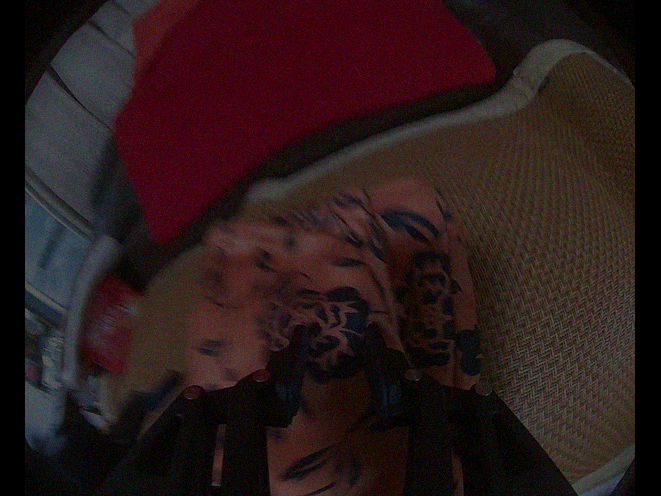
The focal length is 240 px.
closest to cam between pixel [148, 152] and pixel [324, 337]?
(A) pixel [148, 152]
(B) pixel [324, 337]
(B)
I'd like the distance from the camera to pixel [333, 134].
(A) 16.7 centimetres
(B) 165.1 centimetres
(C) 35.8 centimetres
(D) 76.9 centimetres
(C)
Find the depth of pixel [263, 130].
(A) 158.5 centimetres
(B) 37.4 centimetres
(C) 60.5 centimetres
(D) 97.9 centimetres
(B)
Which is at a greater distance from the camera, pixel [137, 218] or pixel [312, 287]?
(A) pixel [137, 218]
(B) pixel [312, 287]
(A)
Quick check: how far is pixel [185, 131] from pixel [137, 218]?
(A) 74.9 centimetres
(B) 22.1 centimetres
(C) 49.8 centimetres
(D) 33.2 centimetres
(D)
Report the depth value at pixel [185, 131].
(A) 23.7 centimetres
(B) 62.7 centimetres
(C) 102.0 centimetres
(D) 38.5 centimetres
(D)
